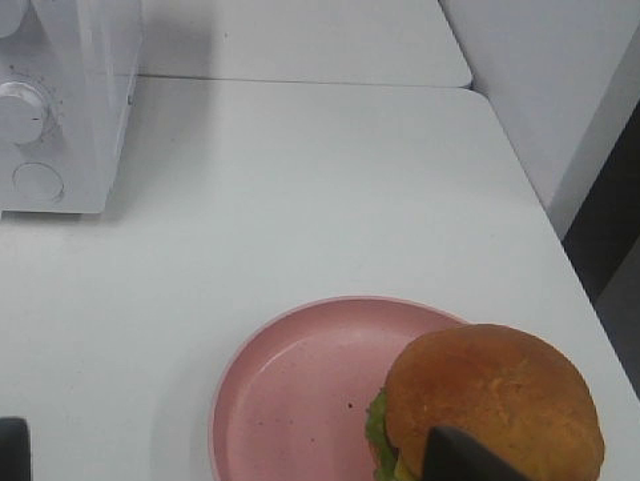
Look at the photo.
Give me the width of the round button at [39, 183], please. Answer: Maybe 3 cm.
The burger at [488, 380] and the microwave at [3, 96]: which one is nearer to the camera? Answer: The burger is nearer the lens.
What is the distance between the camera and the round button at [39, 183]? Answer: 47 cm, roughly.
